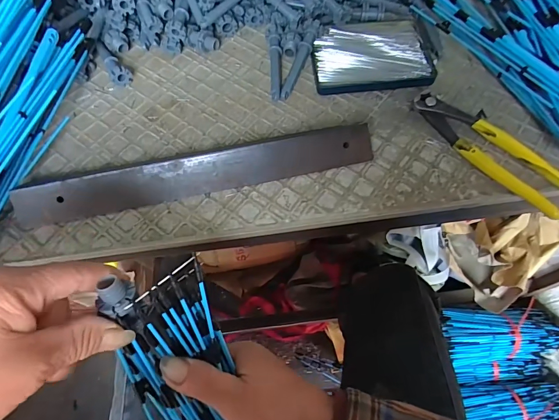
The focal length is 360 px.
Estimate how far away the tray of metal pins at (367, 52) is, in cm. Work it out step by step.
Edges: (312, 64), (432, 55)
True size ≈ 13.4 cm
Size in pixels = √((432 - 312)² + (64 - 55)²) = 120 px
Distance from the camera = focal length · true size / size in pixels = 360 · 13.4 / 120 = 40.2 cm
